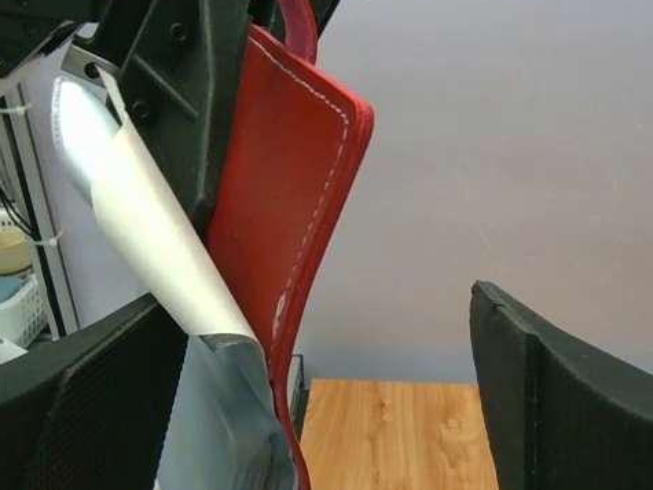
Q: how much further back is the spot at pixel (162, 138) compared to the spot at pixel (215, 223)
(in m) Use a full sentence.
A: Seen from the camera, the spot at pixel (162, 138) lies further off than the spot at pixel (215, 223) by about 0.037m.
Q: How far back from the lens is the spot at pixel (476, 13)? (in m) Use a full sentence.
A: The distance between the camera and the spot at pixel (476, 13) comes out to 0.563m.
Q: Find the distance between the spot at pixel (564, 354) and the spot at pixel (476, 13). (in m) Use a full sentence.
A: The straight-line distance between the spot at pixel (564, 354) and the spot at pixel (476, 13) is 0.539m.
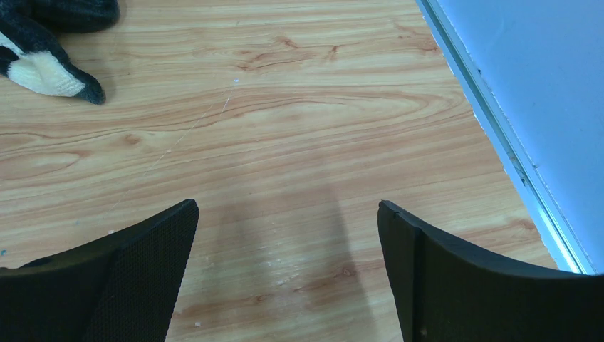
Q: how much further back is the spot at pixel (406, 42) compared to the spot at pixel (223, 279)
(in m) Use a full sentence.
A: Seen from the camera, the spot at pixel (406, 42) lies further off than the spot at pixel (223, 279) by about 0.103m.
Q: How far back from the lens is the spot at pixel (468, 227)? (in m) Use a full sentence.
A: The distance between the camera and the spot at pixel (468, 227) comes out to 0.210m.
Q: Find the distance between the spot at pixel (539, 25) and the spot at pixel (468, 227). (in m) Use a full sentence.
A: The straight-line distance between the spot at pixel (539, 25) and the spot at pixel (468, 227) is 0.208m.
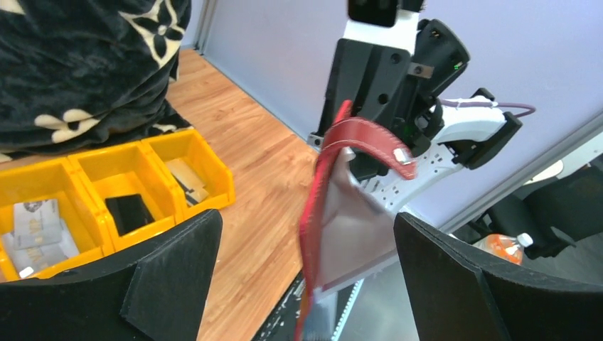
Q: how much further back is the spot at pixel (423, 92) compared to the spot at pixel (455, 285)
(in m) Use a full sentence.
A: Seen from the camera, the spot at pixel (423, 92) lies further off than the spot at pixel (455, 285) by about 0.236m.
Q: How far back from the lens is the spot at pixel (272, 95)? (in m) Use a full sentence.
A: The distance between the camera and the spot at pixel (272, 95) comes out to 1.032m.
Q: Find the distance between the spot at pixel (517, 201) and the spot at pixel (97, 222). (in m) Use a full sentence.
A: The straight-line distance between the spot at pixel (517, 201) and the spot at pixel (97, 222) is 2.833m.
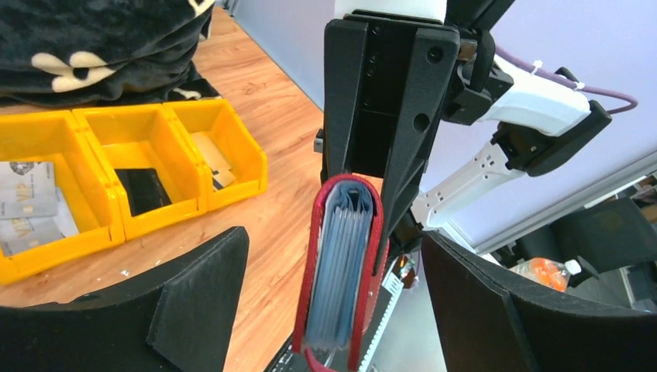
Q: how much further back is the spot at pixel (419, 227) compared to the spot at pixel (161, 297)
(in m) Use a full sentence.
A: Seen from the camera, the spot at pixel (419, 227) lies further off than the spot at pixel (161, 297) by about 0.556m.
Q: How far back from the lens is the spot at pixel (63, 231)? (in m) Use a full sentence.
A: The distance between the camera and the spot at pixel (63, 231) comes out to 0.414m.
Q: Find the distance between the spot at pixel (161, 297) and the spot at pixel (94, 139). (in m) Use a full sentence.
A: The straight-line distance between the spot at pixel (161, 297) and the spot at pixel (94, 139) is 0.452m.
